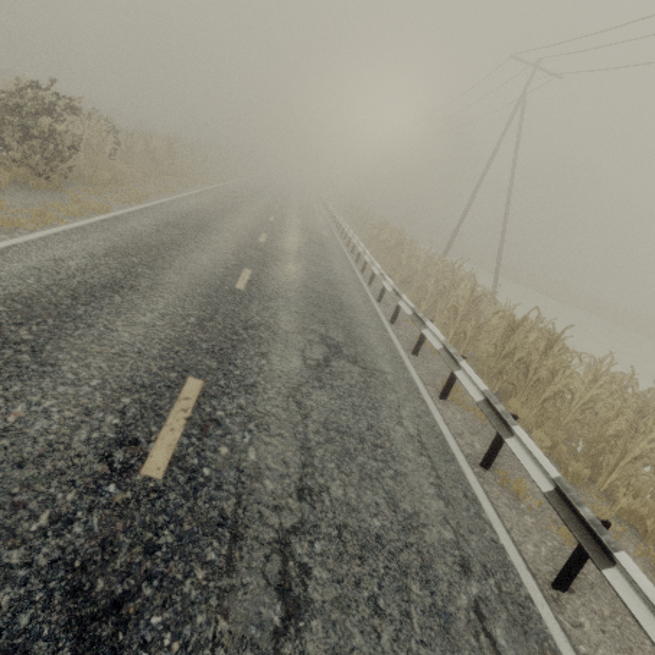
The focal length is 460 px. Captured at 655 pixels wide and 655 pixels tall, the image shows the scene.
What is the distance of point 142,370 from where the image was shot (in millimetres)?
5107

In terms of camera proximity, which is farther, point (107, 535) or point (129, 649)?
point (107, 535)

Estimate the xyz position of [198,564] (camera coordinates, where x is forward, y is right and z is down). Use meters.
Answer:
(3.14, -0.87, 1.59)

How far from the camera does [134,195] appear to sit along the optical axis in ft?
47.8

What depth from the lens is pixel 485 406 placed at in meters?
6.63

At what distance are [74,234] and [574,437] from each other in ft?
35.4

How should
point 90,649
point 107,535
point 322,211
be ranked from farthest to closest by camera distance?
point 322,211, point 107,535, point 90,649

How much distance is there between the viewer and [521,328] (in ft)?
30.2

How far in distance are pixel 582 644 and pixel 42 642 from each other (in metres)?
4.26

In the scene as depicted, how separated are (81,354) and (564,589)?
555 centimetres

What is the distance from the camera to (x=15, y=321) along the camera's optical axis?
5.14m

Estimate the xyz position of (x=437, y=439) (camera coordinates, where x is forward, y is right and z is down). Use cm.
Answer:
(653, 155, 156)

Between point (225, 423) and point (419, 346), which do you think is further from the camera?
point (419, 346)

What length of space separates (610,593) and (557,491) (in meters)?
1.35

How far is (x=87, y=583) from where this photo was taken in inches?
108

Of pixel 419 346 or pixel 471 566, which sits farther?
pixel 419 346

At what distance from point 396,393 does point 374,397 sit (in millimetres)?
668

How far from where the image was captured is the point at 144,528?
3232 mm

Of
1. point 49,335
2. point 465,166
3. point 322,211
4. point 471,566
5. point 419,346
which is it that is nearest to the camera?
point 471,566

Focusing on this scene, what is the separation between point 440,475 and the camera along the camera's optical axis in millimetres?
5612

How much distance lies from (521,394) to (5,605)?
28.3 feet
